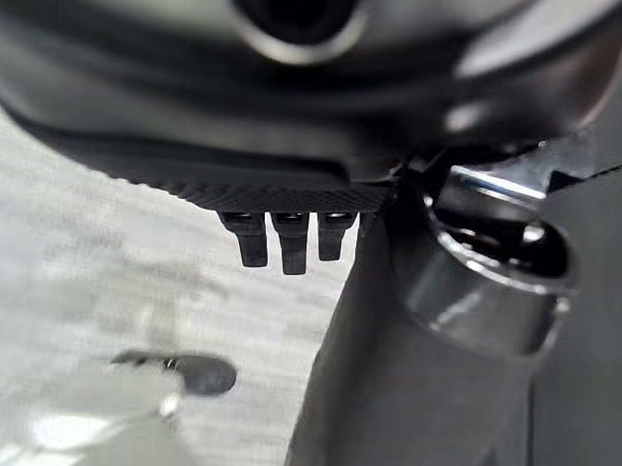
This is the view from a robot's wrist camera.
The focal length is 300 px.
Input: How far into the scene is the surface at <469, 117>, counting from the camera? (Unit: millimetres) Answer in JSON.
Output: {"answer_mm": 49}
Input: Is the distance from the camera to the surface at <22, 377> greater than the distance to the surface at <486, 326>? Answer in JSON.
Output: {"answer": true}
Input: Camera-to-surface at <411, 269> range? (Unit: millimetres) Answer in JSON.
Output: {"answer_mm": 65}
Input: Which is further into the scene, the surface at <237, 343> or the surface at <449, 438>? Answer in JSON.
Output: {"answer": "surface at <237, 343>"}
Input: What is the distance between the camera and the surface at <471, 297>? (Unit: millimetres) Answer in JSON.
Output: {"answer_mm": 59}
